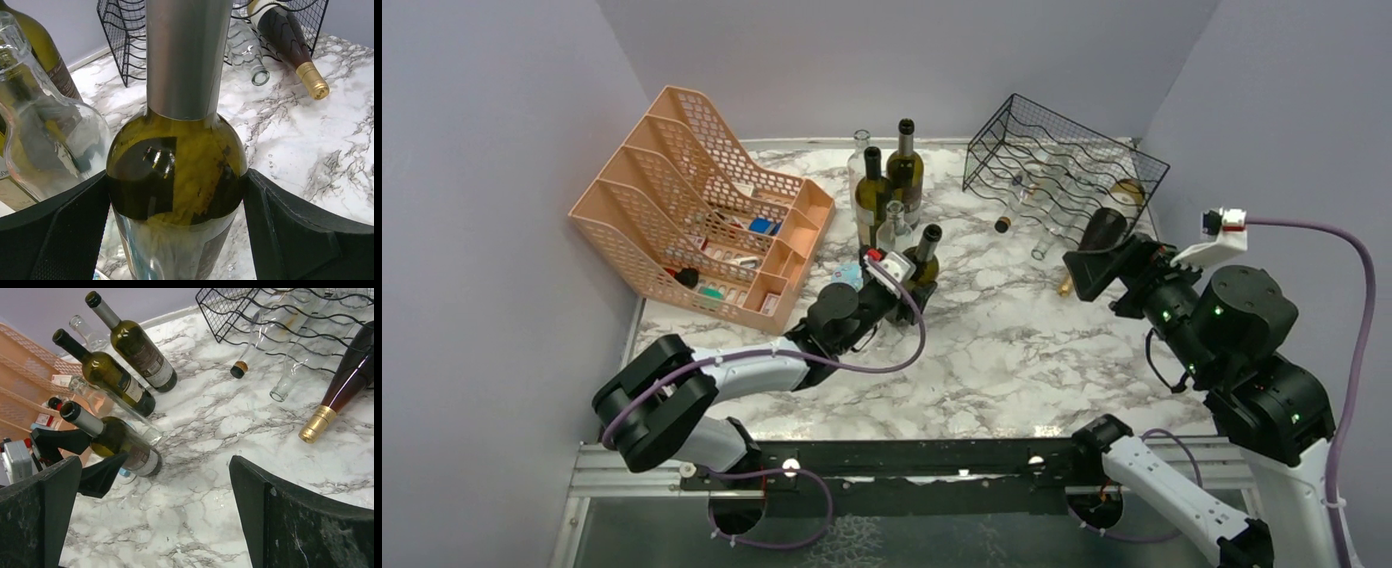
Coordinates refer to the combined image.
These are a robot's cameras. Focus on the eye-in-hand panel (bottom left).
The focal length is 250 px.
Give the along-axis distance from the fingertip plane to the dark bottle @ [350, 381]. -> 23.9 centimeters.
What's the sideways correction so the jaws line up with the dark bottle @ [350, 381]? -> Just about 30.7 centimeters right.
